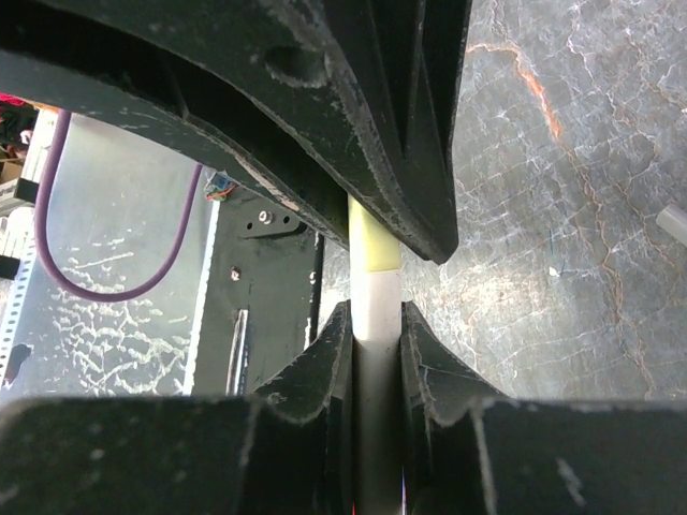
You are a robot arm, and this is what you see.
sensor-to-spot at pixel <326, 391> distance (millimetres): 79
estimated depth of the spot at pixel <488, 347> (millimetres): 253
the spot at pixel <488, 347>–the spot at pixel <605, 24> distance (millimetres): 202
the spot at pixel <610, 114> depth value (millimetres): 245
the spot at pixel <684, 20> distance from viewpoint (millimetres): 234
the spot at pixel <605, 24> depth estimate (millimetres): 259
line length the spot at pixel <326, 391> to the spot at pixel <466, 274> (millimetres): 208
